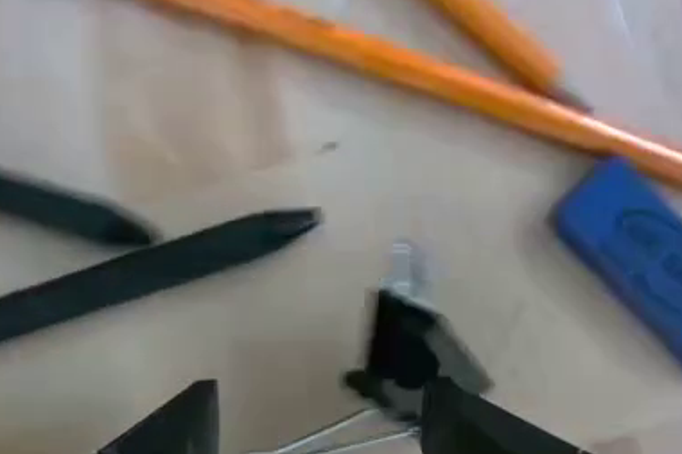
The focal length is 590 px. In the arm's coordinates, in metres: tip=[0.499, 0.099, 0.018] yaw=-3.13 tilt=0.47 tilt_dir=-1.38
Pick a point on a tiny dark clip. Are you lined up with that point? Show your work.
Tiny dark clip: pixel (406, 356)
Spot straight below the gripper: (331, 404)
Offset right in the picture ≈ 0.016 m
Offset up in the picture ≈ 0.011 m
Picture right, in the arm's axes = (cos(yaw), sin(yaw)) = (cos(-3.13), sin(-3.13)) = (-1.000, -0.012)
Picture up, in the arm's axes = (-sin(yaw), cos(yaw)) = (0.012, -1.000)
Move = offset right × picture right + offset up × picture up = 0.016 × (-1.000, -0.012) + 0.011 × (0.012, -1.000) = (-0.016, -0.011) m
Target = tip + move = (0.499, 0.099) + (-0.016, -0.011) = (0.483, 0.088) m
Length of the move = √((-0.016)² + (-0.011)²) = 0.019 m
Lined up (within 0.02 m)? 0.019 < 0.02, so yes
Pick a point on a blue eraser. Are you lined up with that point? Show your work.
Blue eraser: pixel (655, 262)
Spot straight below the gripper: (331, 404)
Offset right in the picture ≈ 0.072 m
Offset up in the picture ≈ 0.032 m
Picture right, in the arm's axes = (cos(yaw), sin(yaw)) = (cos(-3.13), sin(-3.13)) = (-1.000, -0.012)
Picture up, in the arm's axes = (-sin(yaw), cos(yaw)) = (0.012, -1.000)
Move = offset right × picture right + offset up × picture up = 0.072 × (-1.000, -0.012) + 0.032 × (0.012, -1.000) = (-0.072, -0.033) m
Target = tip + move = (0.499, 0.099) + (-0.072, -0.033) = (0.427, 0.066) m
Length of the move = √((-0.072)² + (-0.033)²) = 0.079 m
Lined up (within 0.02 m)? 0.079 ≥ 0.02, so no
